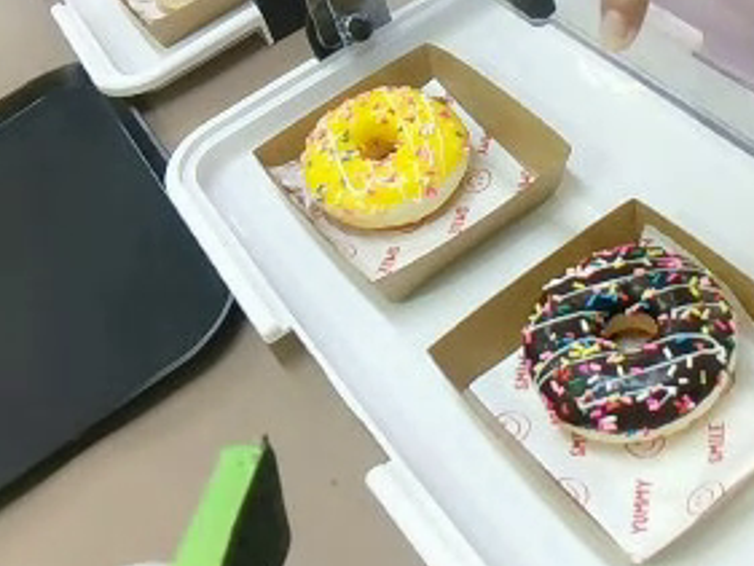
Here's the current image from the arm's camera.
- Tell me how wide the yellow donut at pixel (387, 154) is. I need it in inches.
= 3.6
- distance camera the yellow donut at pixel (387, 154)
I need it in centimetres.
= 54.0
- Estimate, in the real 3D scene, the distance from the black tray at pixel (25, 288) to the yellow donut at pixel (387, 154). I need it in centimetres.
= 25.0
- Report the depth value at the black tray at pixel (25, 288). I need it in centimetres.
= 55.5
